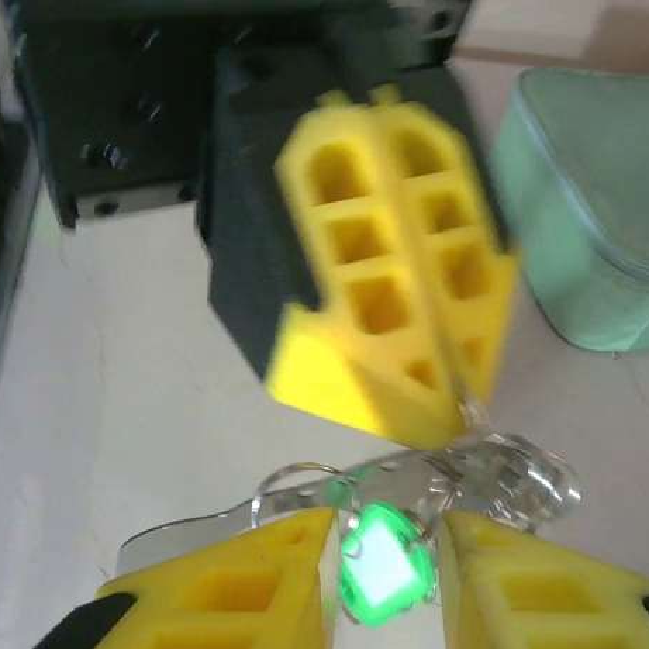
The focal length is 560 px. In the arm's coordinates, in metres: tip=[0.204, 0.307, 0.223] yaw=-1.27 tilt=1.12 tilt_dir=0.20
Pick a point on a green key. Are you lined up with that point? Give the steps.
Green key: at (385, 566)
Going straight down, the gripper lands at: (388, 541)
Gap right in the picture ≈ 0.000 m
Gap up in the picture ≈ -0.003 m
Picture right, in the arm's axes = (cos(yaw), sin(yaw)) = (cos(-1.27), sin(-1.27)) = (0.296, -0.955)
Picture up, in the arm's axes = (-sin(yaw), cos(yaw)) = (0.955, 0.296)
Move = gap right × picture right + gap up × picture up = 0.000 × (0.296, -0.955) + (-0.003) × (0.955, 0.296) = (-0.003, -0.001) m
Goal = tip + move = (0.204, 0.307) + (-0.003, -0.001) = (0.201, 0.306) m
Length of the move = √((-0.003)² + (-0.001)²) = 0.003 m
Lined up (within 0.02 m)? 0.003 < 0.02, so yes
